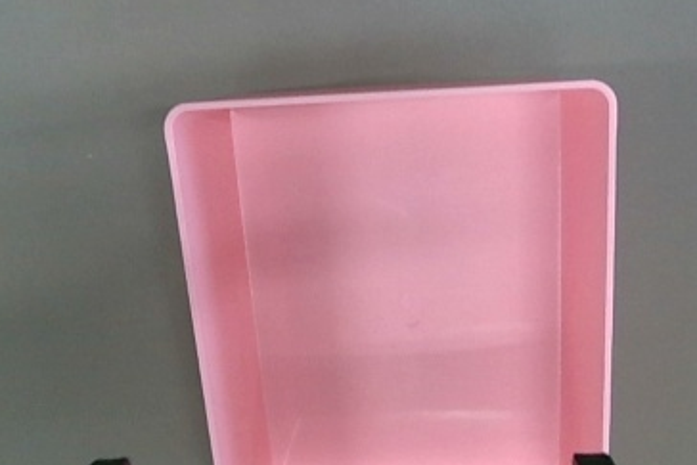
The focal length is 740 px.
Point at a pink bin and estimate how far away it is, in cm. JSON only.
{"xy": [395, 247], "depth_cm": 51.5}
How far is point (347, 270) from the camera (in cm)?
52.1
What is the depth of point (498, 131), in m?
0.489
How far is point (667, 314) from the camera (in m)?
0.525
